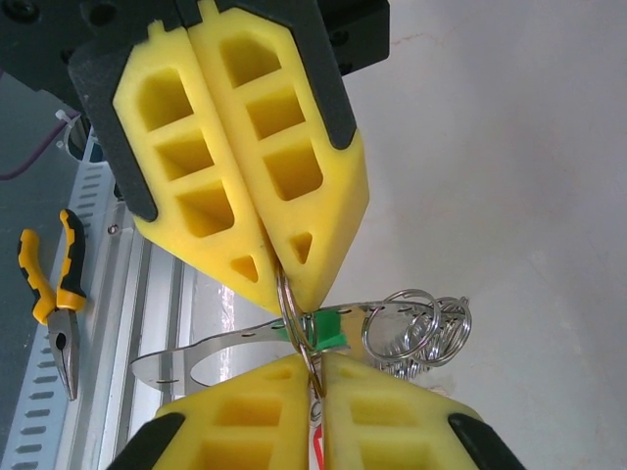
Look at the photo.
measured depth of the point at (365,292): 28 centimetres
the point at (114,193) vs the point at (273,167) farther: the point at (114,193)
depth at the point at (293,97): 8 centimetres
deeper of the point at (343,91) and the point at (16,300): the point at (16,300)
the point at (16,300) ↔ the point at (365,292) distance: 29 centimetres
distance the point at (349,117) to the point at (273,167): 2 centimetres
line length the point at (114,193) to the point at (293,97): 32 centimetres
